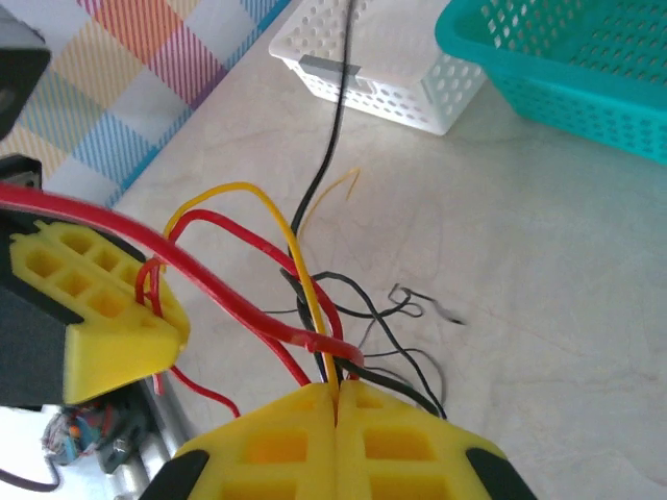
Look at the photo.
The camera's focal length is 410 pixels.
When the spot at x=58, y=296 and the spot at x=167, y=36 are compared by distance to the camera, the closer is the spot at x=58, y=296.
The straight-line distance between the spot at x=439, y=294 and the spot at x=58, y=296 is 26 centimetres.
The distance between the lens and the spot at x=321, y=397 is 8 centimetres.
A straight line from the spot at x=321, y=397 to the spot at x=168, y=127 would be 68 centimetres long.
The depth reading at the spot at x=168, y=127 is 67 centimetres.
